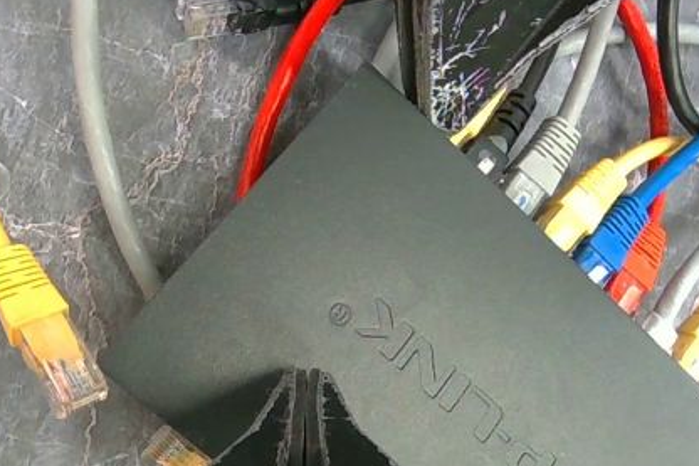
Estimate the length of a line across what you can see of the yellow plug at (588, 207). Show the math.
True size ≈ 1.3 cm
Opposite edges: (570, 186), (600, 221)
Apparent size = √((600 - 570)² + (221 - 186)²) = 46 px
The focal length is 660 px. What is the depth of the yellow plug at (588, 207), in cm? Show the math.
Distance = focal length × true size / apparent size = 660 × 1.3 / 46 = 18.7 cm
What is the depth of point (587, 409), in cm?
17.3
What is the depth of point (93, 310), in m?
0.178
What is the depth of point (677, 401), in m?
0.180
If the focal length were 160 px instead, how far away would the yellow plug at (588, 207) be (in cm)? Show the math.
Distance = focal length × true size / apparent size = 160 × 1.3 / 46 = 4.5 cm
